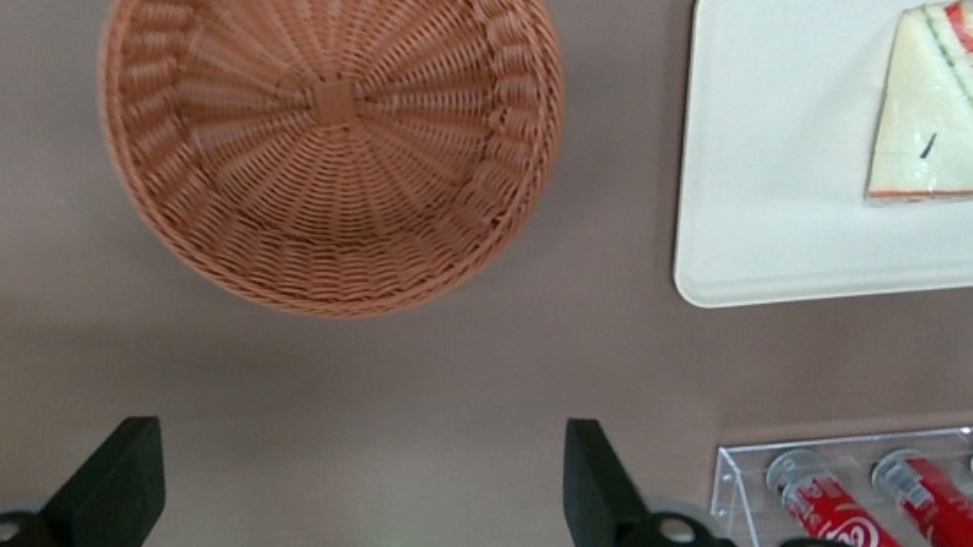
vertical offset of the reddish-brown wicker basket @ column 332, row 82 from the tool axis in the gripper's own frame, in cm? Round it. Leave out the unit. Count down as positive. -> -9
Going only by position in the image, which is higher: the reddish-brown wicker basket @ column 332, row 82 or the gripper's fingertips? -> the reddish-brown wicker basket @ column 332, row 82
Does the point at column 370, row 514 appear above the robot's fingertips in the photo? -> no
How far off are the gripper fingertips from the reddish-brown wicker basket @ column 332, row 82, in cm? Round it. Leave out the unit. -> 34
